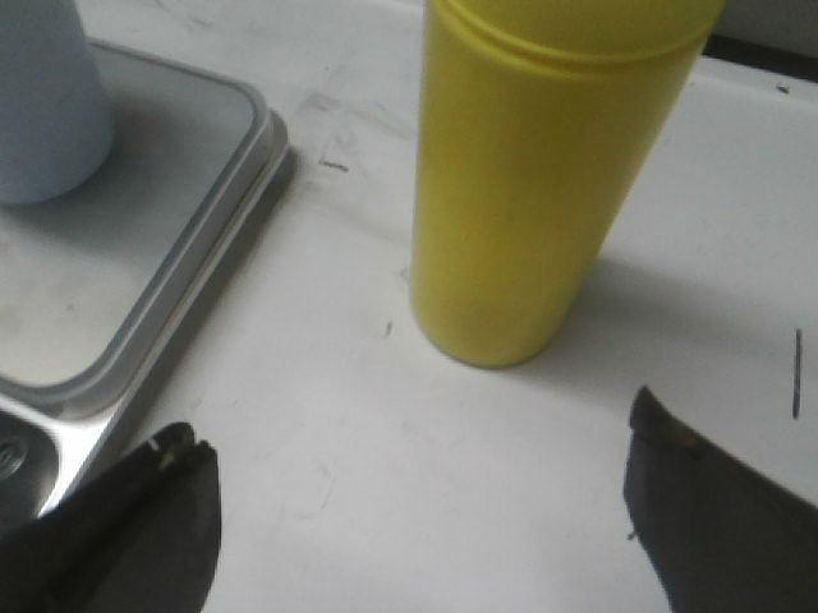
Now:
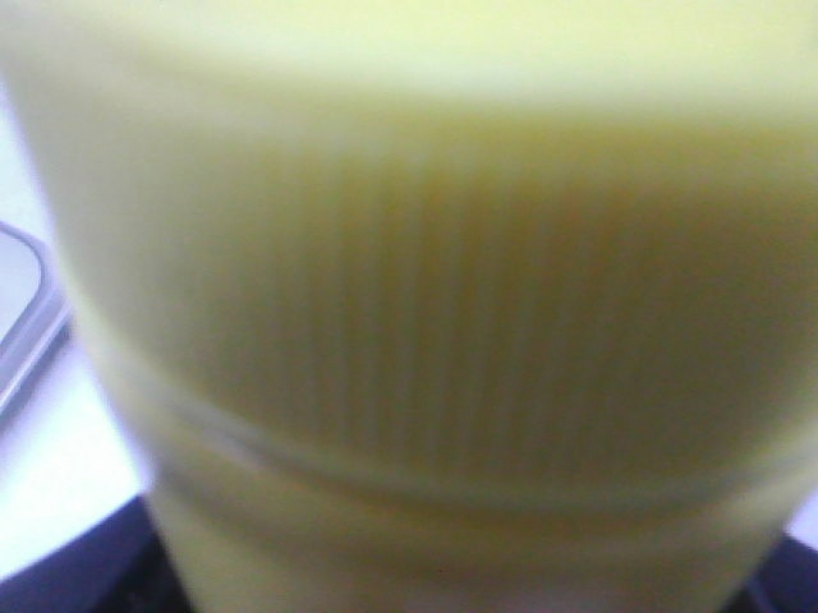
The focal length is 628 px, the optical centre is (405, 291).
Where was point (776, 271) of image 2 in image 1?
out of view
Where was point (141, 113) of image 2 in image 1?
out of view
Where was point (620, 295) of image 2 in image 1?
out of view
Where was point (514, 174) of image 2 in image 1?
out of view
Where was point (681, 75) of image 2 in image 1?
out of view
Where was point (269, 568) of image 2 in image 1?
on the gripper
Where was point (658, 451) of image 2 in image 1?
out of view
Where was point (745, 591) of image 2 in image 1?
on the gripper
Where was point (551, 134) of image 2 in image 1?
out of view
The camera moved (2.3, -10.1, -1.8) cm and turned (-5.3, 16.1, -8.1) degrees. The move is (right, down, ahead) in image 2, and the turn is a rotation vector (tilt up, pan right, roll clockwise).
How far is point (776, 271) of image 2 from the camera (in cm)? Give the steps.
Match in image 1: out of view, so can't triangulate
Estimated depth ≈ 18.3 cm
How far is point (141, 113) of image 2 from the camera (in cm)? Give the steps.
Match in image 1: out of view, so can't triangulate
Estimated depth ≈ 22.0 cm
